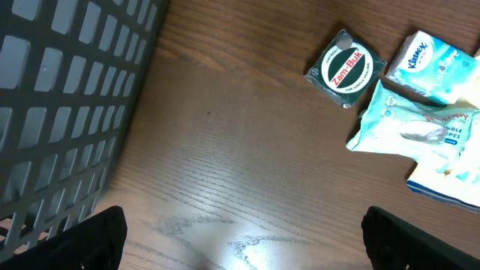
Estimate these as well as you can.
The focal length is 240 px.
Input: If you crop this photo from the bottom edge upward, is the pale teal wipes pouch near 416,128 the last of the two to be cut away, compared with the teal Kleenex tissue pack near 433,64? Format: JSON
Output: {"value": "no"}
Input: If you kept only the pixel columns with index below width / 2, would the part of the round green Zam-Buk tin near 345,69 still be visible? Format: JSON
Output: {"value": "no"}
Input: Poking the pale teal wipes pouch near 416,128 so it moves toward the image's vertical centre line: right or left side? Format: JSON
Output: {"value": "right"}
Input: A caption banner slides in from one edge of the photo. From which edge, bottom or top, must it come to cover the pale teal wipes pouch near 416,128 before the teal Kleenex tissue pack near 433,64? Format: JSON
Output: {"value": "bottom"}
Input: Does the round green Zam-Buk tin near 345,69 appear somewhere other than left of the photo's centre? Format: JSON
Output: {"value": "yes"}
